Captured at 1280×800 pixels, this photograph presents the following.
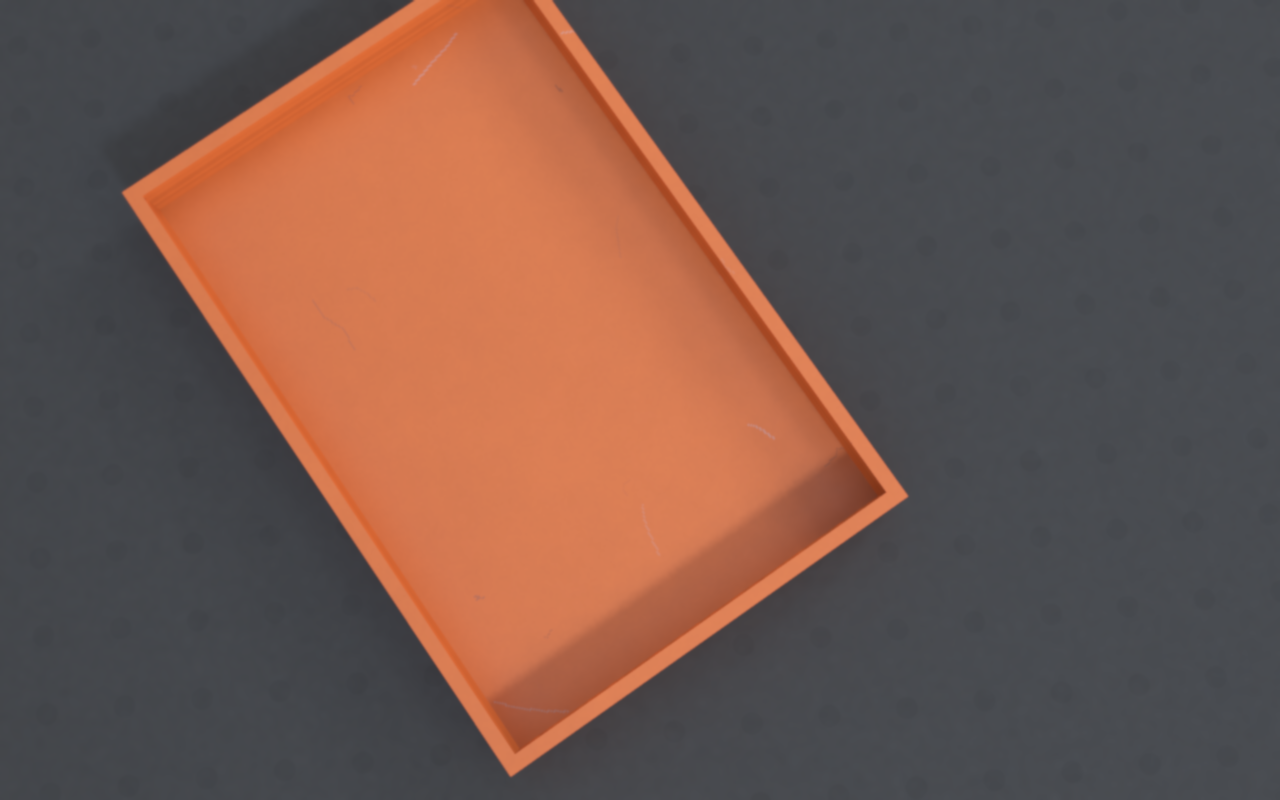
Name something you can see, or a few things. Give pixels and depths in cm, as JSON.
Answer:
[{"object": "tray", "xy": [513, 359], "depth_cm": 22.2}]

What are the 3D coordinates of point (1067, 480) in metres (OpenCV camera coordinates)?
(0.065, 0.012, 0.222)

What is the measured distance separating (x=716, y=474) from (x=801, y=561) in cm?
1.9

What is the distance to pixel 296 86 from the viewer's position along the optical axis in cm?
21.9

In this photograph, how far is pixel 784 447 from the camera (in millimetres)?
220

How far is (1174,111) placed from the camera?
23.0cm

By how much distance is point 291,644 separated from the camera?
21.9cm

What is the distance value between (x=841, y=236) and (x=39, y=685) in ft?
0.458

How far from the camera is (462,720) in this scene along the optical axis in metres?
0.218

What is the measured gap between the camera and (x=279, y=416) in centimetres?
21.3

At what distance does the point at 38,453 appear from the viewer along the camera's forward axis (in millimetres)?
223

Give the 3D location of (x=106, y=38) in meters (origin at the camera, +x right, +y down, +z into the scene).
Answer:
(-0.085, -0.057, 0.232)

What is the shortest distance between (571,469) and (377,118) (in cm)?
6.3

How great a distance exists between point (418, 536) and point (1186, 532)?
0.116 m

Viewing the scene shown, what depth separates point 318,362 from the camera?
0.222m
